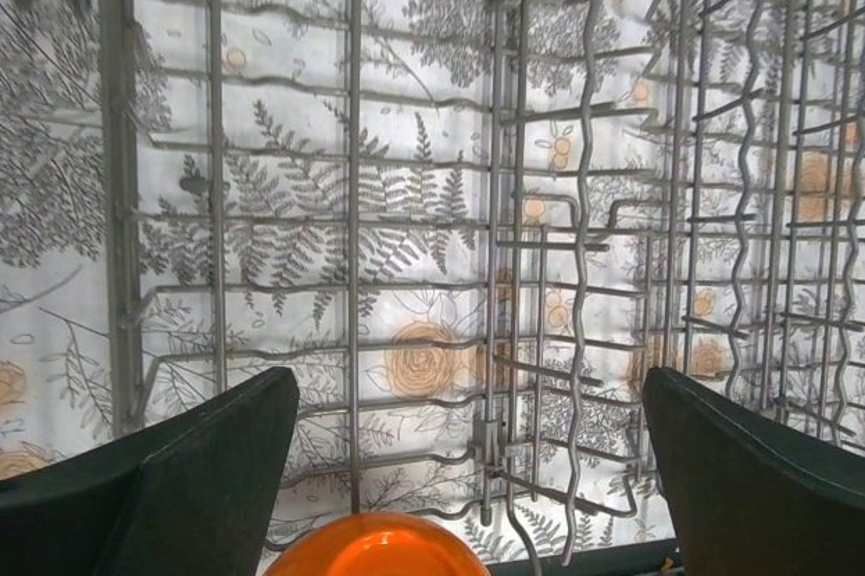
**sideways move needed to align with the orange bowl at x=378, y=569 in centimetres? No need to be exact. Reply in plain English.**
The left/right gap between the gripper fingers and the orange bowl at x=378, y=569 measures 4 centimetres left.

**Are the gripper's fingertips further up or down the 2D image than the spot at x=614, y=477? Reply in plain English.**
The gripper's fingertips are further up in the 2D image.

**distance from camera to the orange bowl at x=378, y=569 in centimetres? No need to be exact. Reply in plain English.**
The orange bowl at x=378, y=569 sits 22 centimetres from the camera.

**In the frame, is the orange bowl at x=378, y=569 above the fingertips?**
No.

